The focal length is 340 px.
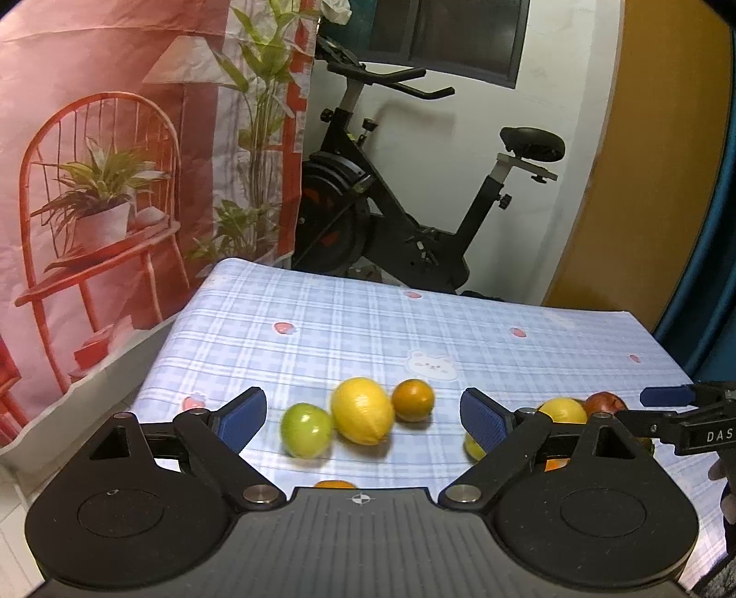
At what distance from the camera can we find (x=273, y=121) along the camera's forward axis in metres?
0.813

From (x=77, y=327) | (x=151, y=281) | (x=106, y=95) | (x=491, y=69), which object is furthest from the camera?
(x=491, y=69)

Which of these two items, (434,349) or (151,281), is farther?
(151,281)

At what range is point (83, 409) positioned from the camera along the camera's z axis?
55.9cm

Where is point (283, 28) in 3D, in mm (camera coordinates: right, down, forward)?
(-215, -741, 655)

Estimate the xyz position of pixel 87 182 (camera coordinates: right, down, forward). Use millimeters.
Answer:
(-495, -230, 430)

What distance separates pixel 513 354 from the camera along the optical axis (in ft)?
1.369

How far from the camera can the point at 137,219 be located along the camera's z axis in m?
0.575

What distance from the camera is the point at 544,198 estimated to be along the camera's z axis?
1.068m

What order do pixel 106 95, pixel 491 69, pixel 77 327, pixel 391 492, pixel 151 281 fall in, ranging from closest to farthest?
pixel 391 492 → pixel 106 95 → pixel 77 327 → pixel 151 281 → pixel 491 69

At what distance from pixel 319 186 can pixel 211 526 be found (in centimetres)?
118.4

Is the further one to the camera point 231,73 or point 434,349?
point 231,73

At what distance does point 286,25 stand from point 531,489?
1.019m

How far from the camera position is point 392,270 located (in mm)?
1164

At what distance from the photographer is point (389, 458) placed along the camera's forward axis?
270 mm

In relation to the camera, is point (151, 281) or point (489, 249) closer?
point (151, 281)

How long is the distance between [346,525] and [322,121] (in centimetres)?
122.4

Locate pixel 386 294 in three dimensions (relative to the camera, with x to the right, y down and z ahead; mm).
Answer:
(30, -26, 498)

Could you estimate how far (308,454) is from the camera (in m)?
0.243

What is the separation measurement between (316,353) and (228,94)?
666 mm

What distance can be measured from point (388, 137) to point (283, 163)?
1.500 ft

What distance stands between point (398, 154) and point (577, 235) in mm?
778

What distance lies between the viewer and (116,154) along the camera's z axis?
46.3 centimetres
